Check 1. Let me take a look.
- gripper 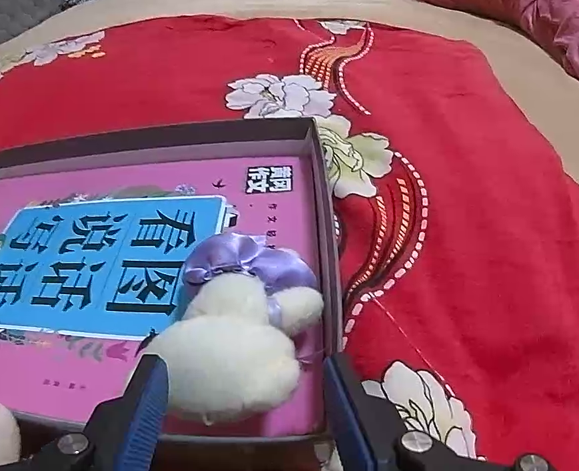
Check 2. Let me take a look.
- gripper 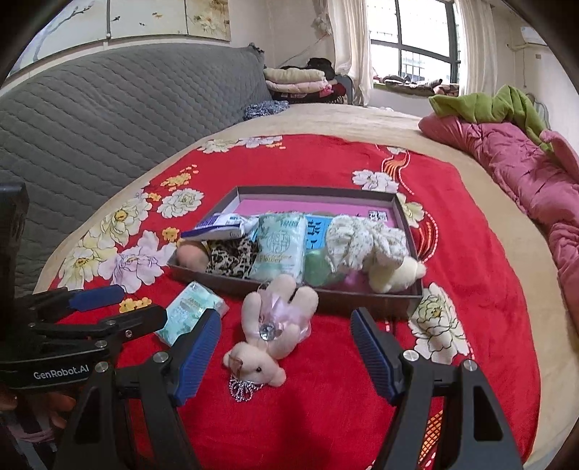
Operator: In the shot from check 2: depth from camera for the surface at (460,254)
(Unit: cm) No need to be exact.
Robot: The distance between the lens and the surface at (460,254) is 26 centimeters.
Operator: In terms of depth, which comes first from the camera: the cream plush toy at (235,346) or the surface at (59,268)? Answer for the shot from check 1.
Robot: Of the two, the cream plush toy at (235,346) and the surface at (59,268), the one nearest the camera is the cream plush toy at (235,346).
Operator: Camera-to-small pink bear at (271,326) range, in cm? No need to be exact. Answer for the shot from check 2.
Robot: The small pink bear at (271,326) sits 18 centimeters from the camera.
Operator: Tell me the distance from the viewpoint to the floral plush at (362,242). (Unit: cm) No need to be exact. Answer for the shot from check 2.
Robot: Relative to the camera, the floral plush at (362,242) sits at a depth of 19 centimeters.
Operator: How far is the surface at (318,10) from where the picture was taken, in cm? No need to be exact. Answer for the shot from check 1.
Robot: The camera is separated from the surface at (318,10) by 67 centimeters.
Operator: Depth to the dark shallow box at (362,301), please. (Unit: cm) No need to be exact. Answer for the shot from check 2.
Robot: The dark shallow box at (362,301) is at a depth of 20 centimeters.
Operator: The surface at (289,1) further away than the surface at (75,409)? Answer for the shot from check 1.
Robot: Yes.
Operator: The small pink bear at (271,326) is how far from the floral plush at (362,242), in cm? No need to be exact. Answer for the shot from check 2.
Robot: The estimated distance from the small pink bear at (271,326) to the floral plush at (362,242) is 11 centimeters.
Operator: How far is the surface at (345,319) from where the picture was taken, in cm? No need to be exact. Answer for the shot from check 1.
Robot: The distance between the lens and the surface at (345,319) is 19 centimeters.
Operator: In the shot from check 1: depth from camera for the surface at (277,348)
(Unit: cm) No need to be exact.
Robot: From where the picture was taken, the surface at (277,348) is about 13 centimeters away.
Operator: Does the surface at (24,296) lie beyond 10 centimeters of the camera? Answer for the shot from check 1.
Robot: Yes.
